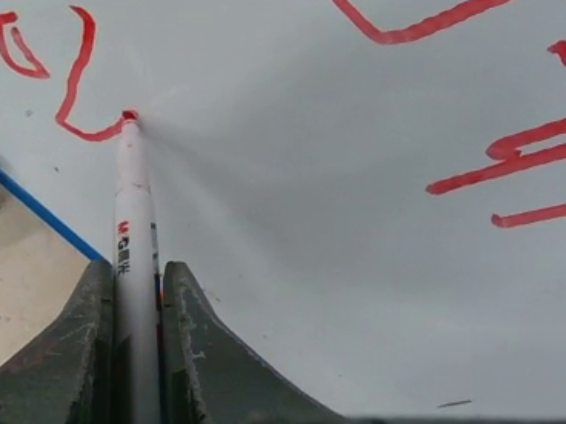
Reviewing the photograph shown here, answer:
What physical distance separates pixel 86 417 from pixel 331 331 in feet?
0.479

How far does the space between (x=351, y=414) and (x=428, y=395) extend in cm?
3.2

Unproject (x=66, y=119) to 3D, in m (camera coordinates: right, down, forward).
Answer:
(-0.063, -0.027, 0.187)

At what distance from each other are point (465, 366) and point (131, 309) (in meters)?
0.118

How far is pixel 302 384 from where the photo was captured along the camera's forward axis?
0.769ft

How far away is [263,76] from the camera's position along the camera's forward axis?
0.509ft

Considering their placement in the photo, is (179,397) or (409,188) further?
(409,188)

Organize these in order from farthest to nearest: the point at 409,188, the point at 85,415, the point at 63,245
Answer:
1. the point at 63,245
2. the point at 409,188
3. the point at 85,415

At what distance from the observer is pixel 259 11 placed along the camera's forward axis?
14.4 centimetres

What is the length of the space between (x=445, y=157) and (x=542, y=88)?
0.025 m

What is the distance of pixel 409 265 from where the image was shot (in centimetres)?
17.9

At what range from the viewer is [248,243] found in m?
0.196

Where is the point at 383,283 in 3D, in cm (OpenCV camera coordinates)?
(2.6, 1.9, 18.7)

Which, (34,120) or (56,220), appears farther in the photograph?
(56,220)

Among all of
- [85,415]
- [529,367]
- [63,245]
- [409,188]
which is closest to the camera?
[85,415]

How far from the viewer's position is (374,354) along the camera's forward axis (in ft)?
0.683

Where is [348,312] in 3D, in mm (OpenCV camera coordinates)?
(18, 29, 200)

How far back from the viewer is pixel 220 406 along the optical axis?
0.241ft

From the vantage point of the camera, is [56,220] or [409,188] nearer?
[409,188]

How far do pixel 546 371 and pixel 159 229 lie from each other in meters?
0.113

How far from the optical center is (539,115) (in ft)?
0.462

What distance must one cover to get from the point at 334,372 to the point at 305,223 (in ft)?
0.211

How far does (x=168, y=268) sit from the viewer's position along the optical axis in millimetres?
132
